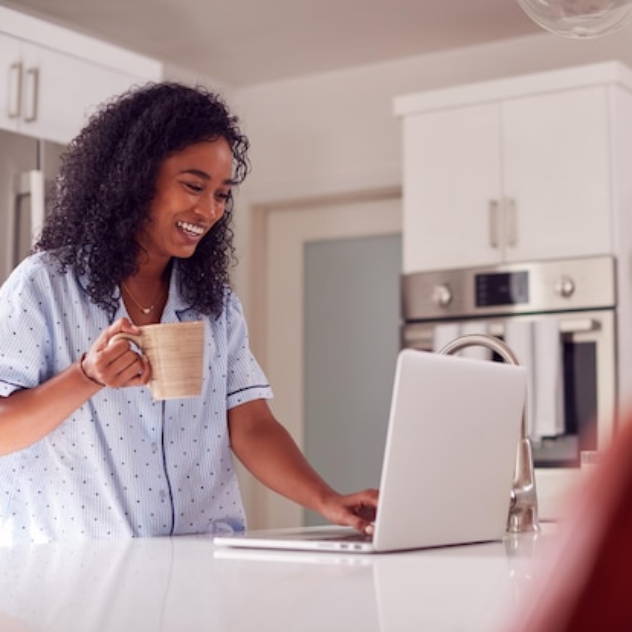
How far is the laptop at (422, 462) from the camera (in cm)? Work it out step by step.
Edge pixels: (215, 538), (500, 538)
Actual span ≈ 35.4 cm
Span in pixels = 500 − 215 = 285 px
Focal length ≈ 1160 px
Depth = focal length × actual span / span in pixels = 1160 × 35.4 / 285 = 144.1 cm
